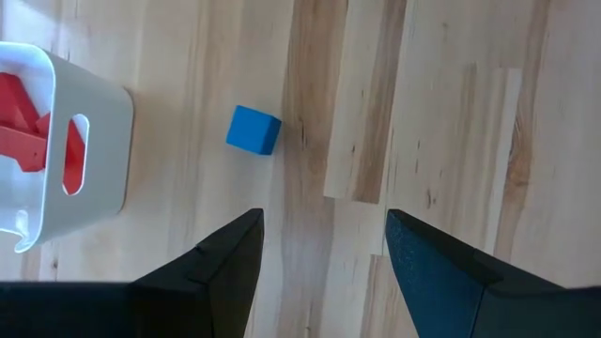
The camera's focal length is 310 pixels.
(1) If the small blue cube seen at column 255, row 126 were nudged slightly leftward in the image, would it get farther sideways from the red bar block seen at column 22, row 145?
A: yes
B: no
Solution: B
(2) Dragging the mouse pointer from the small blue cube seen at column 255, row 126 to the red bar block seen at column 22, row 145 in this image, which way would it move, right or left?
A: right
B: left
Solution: B
